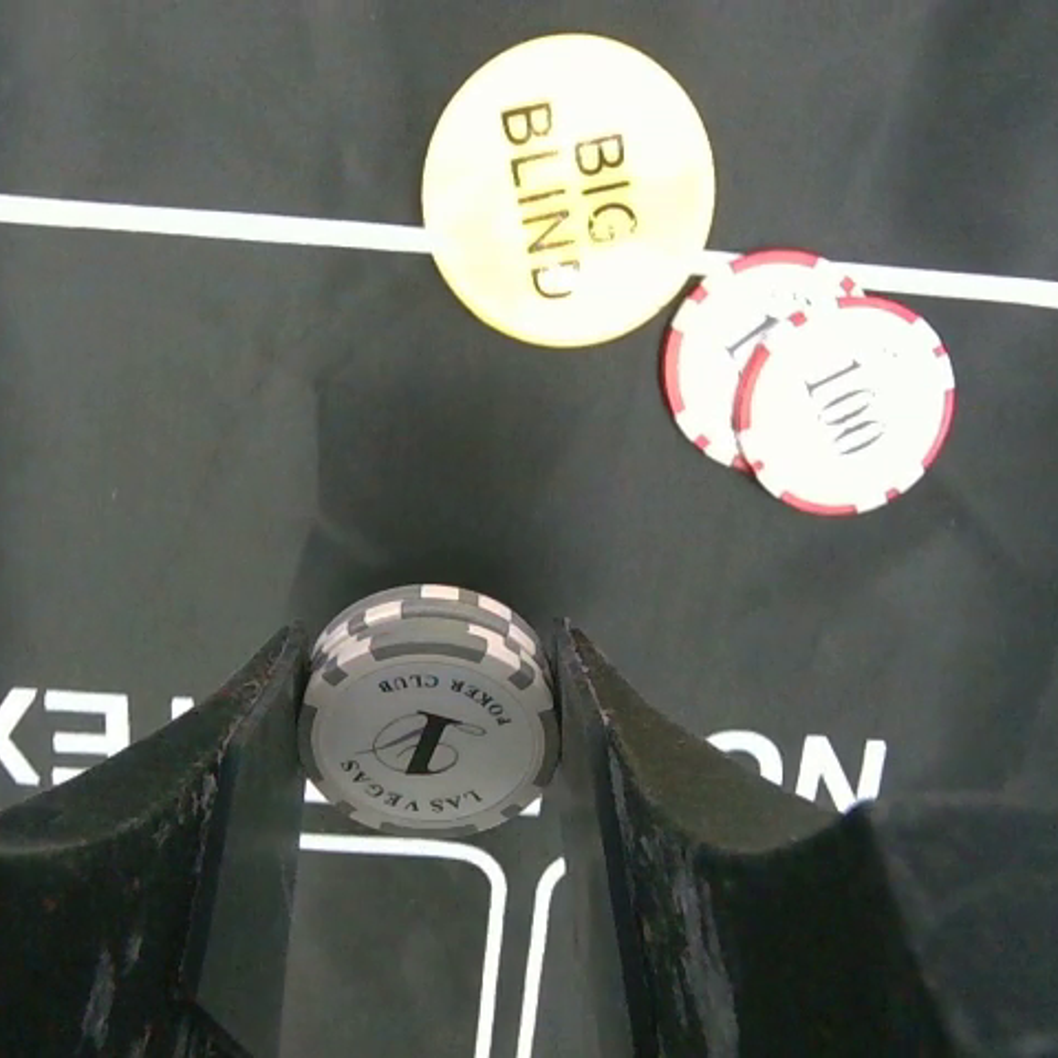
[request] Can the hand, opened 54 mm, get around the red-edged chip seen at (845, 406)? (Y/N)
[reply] Y
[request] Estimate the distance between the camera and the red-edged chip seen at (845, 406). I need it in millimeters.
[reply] About 158 mm
